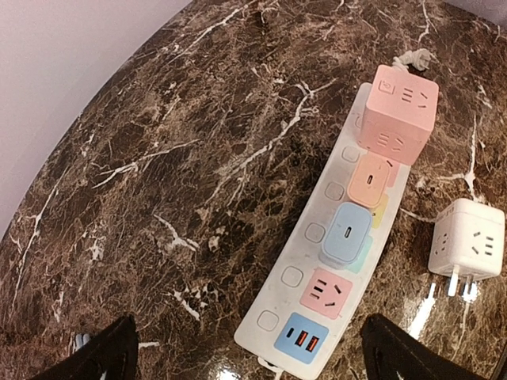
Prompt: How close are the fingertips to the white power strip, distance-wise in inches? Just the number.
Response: 4.8

